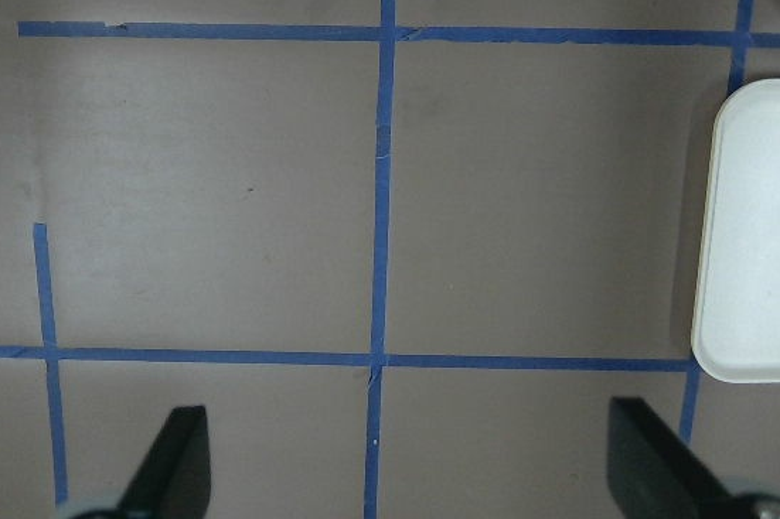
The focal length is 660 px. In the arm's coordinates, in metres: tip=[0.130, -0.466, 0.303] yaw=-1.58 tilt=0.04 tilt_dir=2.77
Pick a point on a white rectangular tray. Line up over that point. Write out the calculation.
White rectangular tray: at (755, 235)
Going straight down, the gripper lands at: (379, 196)
Offset right in the image ≈ 0.267 m
Offset up in the image ≈ -0.034 m
Image right, in the arm's axes = (cos(yaw), sin(yaw)) = (cos(-1.58), sin(-1.58)) = (-0.009, -1.000)
Image up, in the arm's axes = (-sin(yaw), cos(yaw)) = (1.000, -0.009)
Move = offset right × image right + offset up × image up = 0.267 × (-0.009, -1.000) + (-0.034) × (1.000, -0.009) = (-0.036, -0.267) m
Target = tip + move = (0.130, -0.466) + (-0.036, -0.267) = (0.094, -0.733) m
Length of the move = √((-0.036)² + (-0.267)²) = 0.269 m
Lined up to begin with (within 0.02 m)? 0.269 ≥ 0.02, so no
